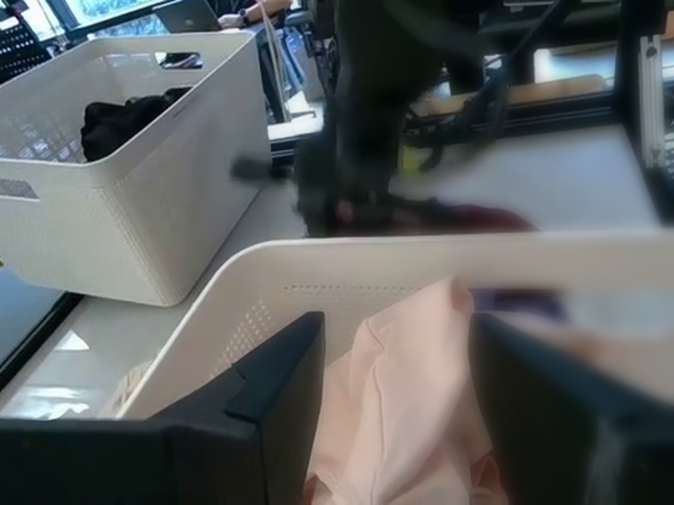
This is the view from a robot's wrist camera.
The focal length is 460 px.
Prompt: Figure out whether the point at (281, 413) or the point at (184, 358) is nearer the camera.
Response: the point at (281, 413)

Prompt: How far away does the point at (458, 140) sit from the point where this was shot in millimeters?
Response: approx. 669 mm

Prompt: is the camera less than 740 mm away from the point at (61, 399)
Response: yep

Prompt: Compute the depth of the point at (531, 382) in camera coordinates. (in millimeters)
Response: approx. 74 mm

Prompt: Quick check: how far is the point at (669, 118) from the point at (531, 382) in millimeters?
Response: approx. 668 mm

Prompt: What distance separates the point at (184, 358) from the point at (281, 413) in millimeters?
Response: approx. 136 mm

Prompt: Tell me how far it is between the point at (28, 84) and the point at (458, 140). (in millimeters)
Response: approx. 618 mm

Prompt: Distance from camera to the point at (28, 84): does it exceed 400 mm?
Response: yep

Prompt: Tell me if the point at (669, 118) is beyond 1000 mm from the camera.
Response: nope

